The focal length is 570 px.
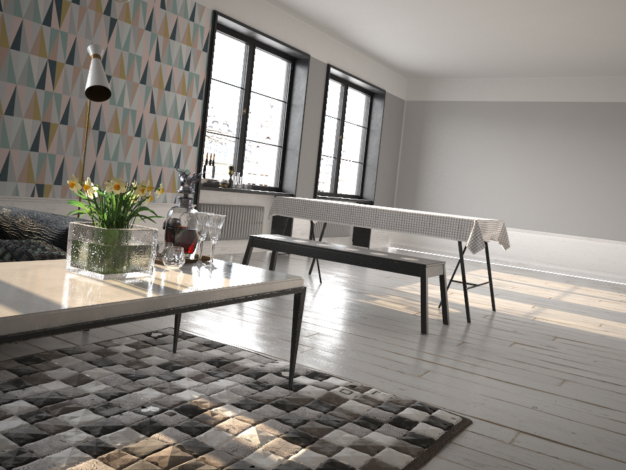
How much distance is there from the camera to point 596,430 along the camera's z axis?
2450 millimetres

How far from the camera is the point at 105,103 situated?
16.1ft

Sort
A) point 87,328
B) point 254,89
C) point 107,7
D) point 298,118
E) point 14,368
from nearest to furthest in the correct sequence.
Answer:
1. point 87,328
2. point 14,368
3. point 107,7
4. point 298,118
5. point 254,89

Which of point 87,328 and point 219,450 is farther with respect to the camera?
point 219,450

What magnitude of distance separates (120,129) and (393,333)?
3.04 m

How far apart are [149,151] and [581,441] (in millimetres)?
4350

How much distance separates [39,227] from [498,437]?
2487mm

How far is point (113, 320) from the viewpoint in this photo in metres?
1.63

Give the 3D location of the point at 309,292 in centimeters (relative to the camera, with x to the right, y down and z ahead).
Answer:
(-3, 49, 493)

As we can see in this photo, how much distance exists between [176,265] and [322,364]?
40.4 inches

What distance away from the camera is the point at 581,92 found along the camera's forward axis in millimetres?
8512

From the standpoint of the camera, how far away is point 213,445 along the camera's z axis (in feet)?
6.32

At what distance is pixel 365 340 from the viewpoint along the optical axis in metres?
3.53

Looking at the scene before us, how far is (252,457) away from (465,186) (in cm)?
825

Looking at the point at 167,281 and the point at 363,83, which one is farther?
the point at 363,83

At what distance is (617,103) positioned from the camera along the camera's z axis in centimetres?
826

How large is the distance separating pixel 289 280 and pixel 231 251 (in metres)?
4.74

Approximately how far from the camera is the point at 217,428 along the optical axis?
2.05 m

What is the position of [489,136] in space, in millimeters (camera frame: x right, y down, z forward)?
(2897, -1606, 9270)

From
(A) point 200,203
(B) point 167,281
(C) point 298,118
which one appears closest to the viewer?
(B) point 167,281

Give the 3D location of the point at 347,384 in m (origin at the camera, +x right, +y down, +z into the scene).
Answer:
(0.16, 0.67, 2.61)

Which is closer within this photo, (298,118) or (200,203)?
(200,203)

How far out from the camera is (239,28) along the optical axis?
6263 mm
